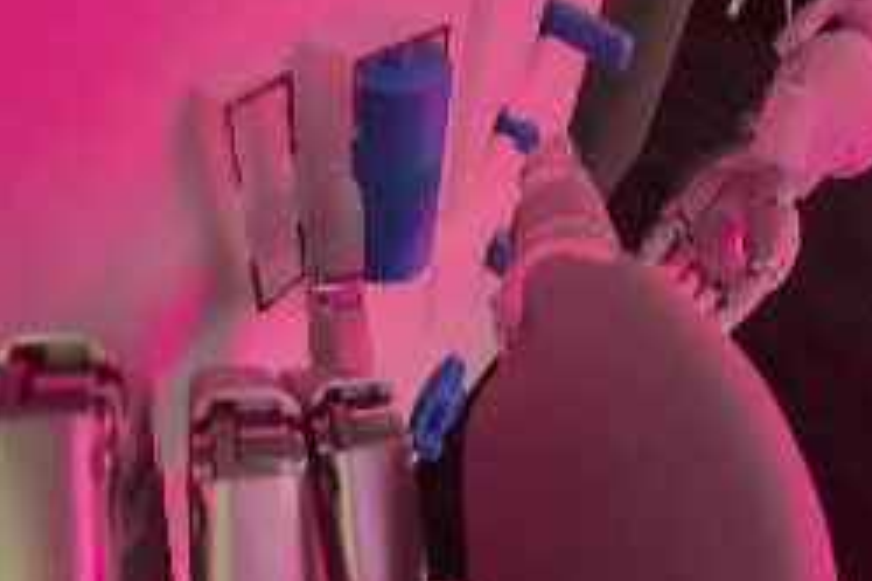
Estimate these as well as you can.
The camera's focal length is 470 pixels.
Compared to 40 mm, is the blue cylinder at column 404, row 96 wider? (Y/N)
N.
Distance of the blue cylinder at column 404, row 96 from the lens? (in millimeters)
Maybe 115 mm.
